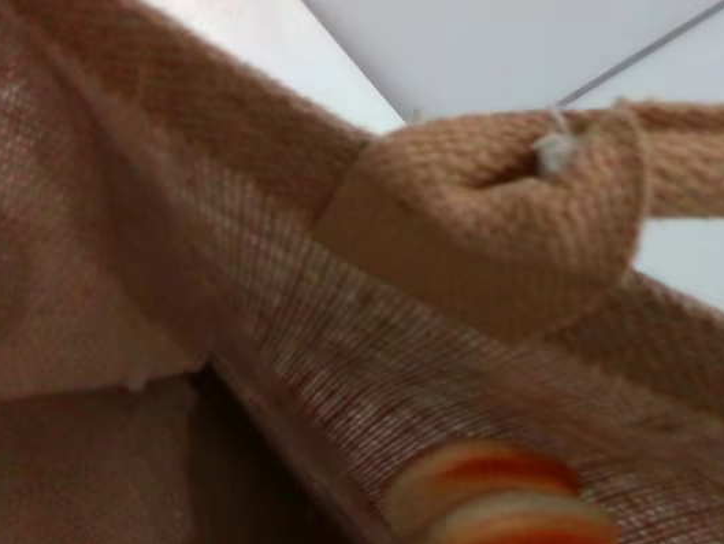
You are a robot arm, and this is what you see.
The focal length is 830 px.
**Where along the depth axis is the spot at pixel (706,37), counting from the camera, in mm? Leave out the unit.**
721

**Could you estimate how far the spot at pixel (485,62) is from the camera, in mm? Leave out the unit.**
783

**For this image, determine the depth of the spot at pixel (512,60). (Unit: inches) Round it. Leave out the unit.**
31

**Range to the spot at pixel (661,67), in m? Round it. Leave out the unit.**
0.74

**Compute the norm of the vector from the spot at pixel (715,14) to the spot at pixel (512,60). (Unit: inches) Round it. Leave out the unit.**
7

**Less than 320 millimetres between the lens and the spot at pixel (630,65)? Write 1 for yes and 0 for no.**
0

